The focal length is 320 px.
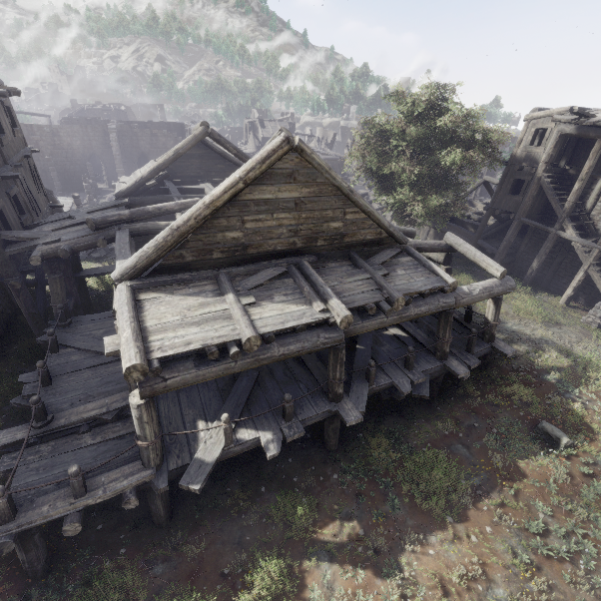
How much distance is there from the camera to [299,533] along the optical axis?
7305 mm

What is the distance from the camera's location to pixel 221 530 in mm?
7489

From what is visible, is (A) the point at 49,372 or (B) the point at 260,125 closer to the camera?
(A) the point at 49,372

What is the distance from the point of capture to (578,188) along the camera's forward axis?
17209 mm

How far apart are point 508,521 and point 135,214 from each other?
14074mm

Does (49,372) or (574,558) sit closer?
(574,558)

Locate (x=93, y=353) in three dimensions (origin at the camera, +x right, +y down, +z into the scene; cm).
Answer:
(-639, 165, 985)

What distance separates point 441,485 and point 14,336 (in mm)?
16911

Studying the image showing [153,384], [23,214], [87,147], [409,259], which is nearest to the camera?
[153,384]

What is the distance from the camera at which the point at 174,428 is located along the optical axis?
765 cm

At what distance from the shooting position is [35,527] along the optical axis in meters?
6.08

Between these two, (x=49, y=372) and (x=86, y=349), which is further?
(x=86, y=349)

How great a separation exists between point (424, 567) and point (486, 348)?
7.30 m

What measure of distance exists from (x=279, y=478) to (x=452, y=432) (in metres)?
5.45

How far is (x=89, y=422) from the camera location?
7724 mm

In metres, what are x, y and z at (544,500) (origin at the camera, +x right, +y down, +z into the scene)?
(5.89, 4.83, 7.66)

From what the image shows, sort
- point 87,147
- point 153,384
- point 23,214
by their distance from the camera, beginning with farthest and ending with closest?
1. point 87,147
2. point 23,214
3. point 153,384

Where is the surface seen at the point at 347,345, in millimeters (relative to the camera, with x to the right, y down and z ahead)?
(1613, 1542, 10829)

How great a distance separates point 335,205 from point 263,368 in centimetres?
520

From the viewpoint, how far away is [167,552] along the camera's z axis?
6930 mm

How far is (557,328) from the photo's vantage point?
14.9 m

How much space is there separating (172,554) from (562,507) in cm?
907

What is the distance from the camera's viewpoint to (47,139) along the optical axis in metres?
35.3
